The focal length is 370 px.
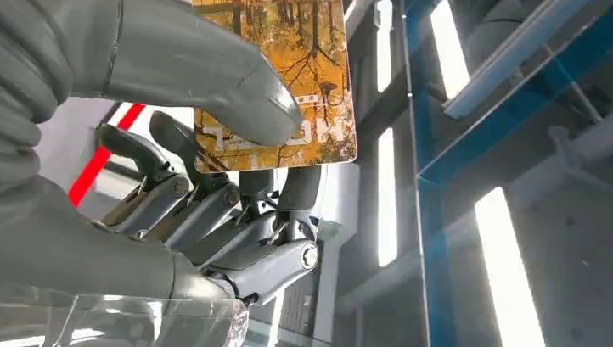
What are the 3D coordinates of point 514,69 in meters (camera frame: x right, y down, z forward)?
(1.362, -0.681, 2.441)

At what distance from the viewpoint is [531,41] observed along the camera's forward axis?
7.545ft

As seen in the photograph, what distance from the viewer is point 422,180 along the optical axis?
2.739m

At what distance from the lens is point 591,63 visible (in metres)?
1.983

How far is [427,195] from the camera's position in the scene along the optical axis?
2.678 metres

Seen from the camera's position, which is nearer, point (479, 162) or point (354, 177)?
point (479, 162)

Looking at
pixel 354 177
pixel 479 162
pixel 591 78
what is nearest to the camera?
pixel 591 78

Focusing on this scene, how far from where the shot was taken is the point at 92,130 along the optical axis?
10.314 feet

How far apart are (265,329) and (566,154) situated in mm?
2550

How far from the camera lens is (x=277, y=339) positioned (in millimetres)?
3145

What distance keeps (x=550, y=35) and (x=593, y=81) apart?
43.4cm

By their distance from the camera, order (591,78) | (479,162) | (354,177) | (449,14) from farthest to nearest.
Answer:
(354,177) > (449,14) > (479,162) > (591,78)

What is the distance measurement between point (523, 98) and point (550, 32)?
1.537ft

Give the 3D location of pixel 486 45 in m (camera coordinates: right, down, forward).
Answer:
(1.486, -1.067, 3.082)

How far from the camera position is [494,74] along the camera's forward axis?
2.479 meters

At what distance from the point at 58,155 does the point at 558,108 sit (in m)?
3.427

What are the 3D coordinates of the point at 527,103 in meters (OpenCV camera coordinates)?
(1.297, -0.411, 2.196)

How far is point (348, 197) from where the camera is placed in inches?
155.11

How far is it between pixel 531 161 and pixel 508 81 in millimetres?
634

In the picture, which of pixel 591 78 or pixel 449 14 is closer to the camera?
pixel 591 78

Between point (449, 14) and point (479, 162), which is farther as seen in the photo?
point (449, 14)

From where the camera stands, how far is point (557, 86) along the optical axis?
6.876ft

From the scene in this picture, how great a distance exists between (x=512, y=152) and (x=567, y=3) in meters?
0.883
